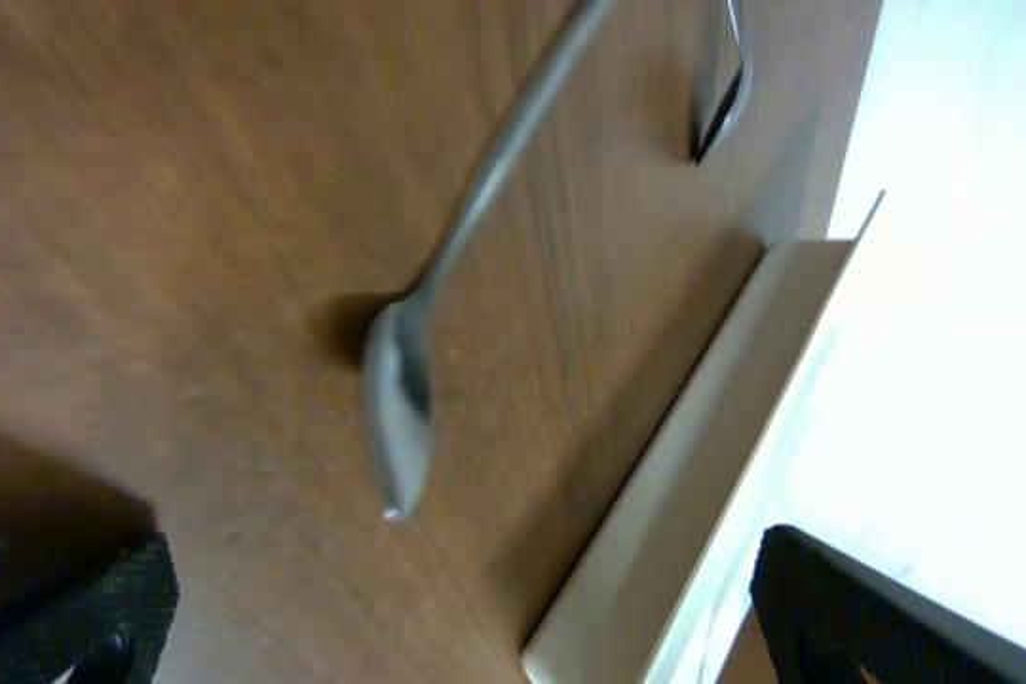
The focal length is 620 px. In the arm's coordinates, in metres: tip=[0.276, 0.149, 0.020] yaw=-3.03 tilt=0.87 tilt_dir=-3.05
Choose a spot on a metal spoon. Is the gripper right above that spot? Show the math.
Metal spoon: pixel (396, 348)
Spot straight below the gripper: (307, 458)
Gap right in the picture ≈ 0.016 m
Gap up in the picture ≈ 0.020 m
Picture right, in the arm's axes = (cos(yaw), sin(yaw)) = (cos(-3.03), sin(-3.03)) = (-0.994, -0.111)
Picture up, in the arm's axes = (-sin(yaw), cos(yaw)) = (0.111, -0.994)
Move = gap right * picture right + gap up * picture up = 0.016 * (-0.994, -0.111) + 0.020 * (0.111, -0.994) = (-0.014, -0.022) m
New position = tip + move = (0.276, 0.149) + (-0.014, -0.022) = (0.262, 0.127) m
Distance to move = sqrt((-0.014)^2 + (-0.022)^2) = 0.026 m
Lined up (within 0.02 m)? 0.026 >= 0.02, so no
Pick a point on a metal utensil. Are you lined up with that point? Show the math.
Metal utensil: pixel (734, 103)
Spot straight below the gripper: (307, 458)
Gap right in the picture ≈ 0.162 m
Gap up in the picture ≈ 0.053 m
Picture right, in the arm's axes = (cos(yaw), sin(yaw)) = (cos(-3.03), sin(-3.03)) = (-0.994, -0.111)
Picture up, in the arm's axes = (-sin(yaw), cos(yaw)) = (0.111, -0.994)
Move = gap right * picture right + gap up * picture up = 0.162 * (-0.994, -0.111) + 0.053 * (0.111, -0.994) = (-0.155, -0.071) m
New position = tip + move = (0.276, 0.149) + (-0.155, -0.071) = (0.121, 0.078) m
Distance to move = sqrt((-0.155)^2 + (-0.071)^2) = 0.170 m
Lined up (within 0.02 m)? 0.170 >= 0.02, so no
